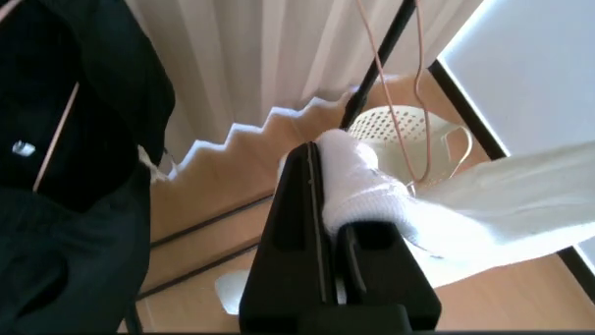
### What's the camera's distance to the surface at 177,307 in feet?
around 3.9 feet

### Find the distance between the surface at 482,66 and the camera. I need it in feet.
around 4.8 feet

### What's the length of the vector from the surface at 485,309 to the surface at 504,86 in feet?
around 3.1 feet

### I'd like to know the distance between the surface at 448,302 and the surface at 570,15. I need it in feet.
around 3.7 feet

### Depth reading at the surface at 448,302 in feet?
around 4.3 feet

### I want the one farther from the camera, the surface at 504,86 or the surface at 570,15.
the surface at 504,86

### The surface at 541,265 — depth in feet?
around 4.6 feet

